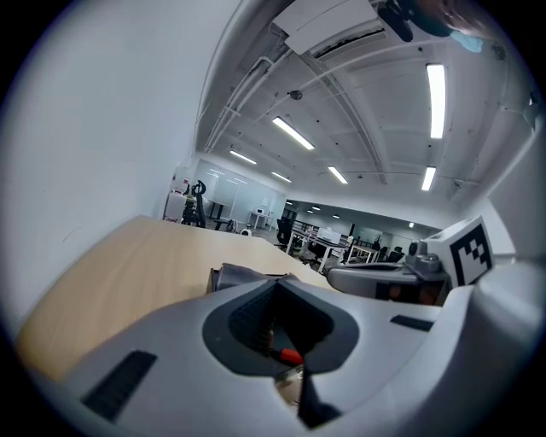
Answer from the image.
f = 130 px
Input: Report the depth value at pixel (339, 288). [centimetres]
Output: 14.4 centimetres
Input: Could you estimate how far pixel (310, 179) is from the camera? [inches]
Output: 203.0 inches
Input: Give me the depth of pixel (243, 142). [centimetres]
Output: 442.0 centimetres
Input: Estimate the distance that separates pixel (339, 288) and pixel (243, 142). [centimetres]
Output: 536.5 centimetres
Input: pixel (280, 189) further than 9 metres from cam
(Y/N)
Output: N
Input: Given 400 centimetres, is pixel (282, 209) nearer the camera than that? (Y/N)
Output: N
